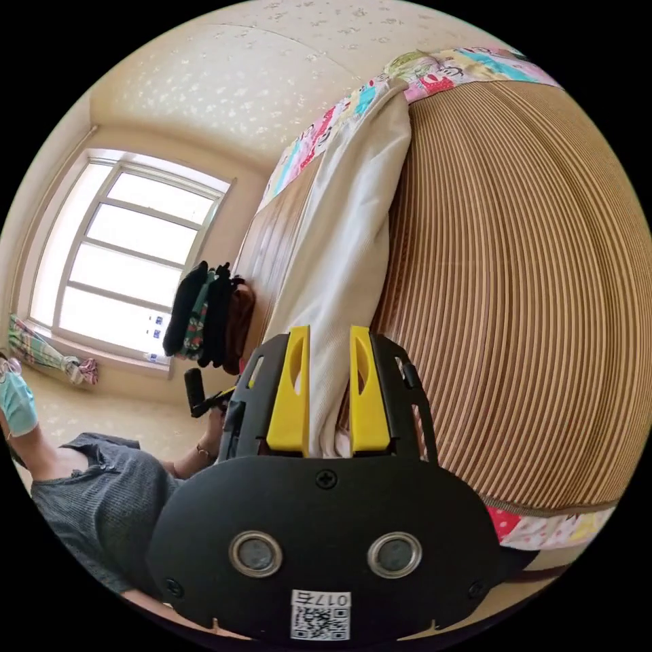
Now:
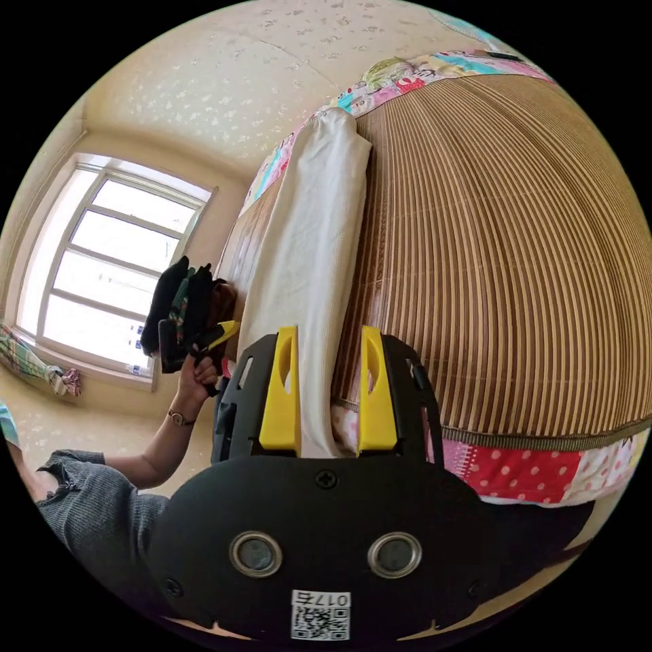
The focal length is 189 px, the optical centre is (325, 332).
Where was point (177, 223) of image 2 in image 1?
[195, 214]
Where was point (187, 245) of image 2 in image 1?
[205, 236]
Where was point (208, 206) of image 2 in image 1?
[227, 197]
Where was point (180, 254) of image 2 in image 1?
[199, 245]
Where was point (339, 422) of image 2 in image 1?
hidden
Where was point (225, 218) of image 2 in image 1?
[243, 210]
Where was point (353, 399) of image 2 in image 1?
hidden
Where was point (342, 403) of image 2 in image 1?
hidden
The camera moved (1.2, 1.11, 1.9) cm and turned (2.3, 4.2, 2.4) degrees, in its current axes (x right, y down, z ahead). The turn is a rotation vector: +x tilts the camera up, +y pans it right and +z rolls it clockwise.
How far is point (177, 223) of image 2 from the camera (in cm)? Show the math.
In image 1: (195, 214)
Lens distortion: too large to triangulate
Depth ≈ 138.0 cm
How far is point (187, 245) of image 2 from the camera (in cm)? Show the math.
In image 1: (205, 236)
Lens distortion: too large to triangulate
Depth ≈ 140.8 cm
